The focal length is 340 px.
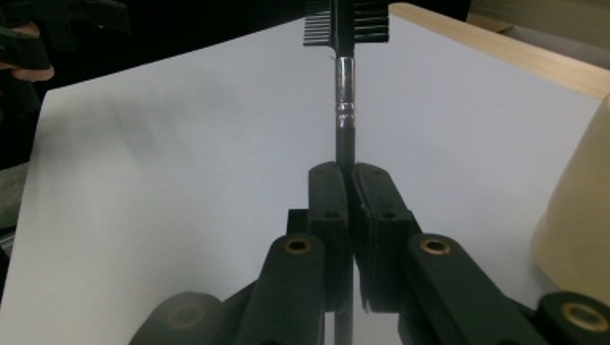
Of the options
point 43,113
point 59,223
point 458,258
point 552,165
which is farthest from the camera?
point 43,113

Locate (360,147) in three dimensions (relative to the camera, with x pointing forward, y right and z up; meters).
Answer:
(0.302, 0.049, 0.022)

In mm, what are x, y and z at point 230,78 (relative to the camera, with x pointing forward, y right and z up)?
(433, -93, 119)

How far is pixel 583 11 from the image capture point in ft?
3.845

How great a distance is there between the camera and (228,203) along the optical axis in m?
0.274

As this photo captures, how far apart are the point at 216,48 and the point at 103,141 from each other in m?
0.228

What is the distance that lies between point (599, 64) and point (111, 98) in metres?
1.538

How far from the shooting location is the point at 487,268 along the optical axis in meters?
0.202

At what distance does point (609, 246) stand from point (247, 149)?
261 mm

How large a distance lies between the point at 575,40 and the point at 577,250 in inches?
58.31

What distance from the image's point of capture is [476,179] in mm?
255

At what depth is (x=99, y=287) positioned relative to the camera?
232 millimetres

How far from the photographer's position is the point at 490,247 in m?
0.212

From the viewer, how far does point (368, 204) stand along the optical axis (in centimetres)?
8.2

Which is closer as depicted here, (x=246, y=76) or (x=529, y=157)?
(x=529, y=157)

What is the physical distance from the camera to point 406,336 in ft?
0.238

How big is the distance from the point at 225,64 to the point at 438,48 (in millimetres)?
277

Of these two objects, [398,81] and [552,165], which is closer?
[552,165]

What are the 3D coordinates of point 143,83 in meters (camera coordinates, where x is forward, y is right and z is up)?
(0.458, -0.214, 0.119)

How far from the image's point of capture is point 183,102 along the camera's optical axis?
1.330ft

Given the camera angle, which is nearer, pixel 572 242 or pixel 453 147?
pixel 572 242

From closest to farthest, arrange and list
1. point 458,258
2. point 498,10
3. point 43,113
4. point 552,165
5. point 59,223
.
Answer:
point 458,258 < point 552,165 < point 59,223 < point 43,113 < point 498,10

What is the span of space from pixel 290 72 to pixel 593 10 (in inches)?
51.93
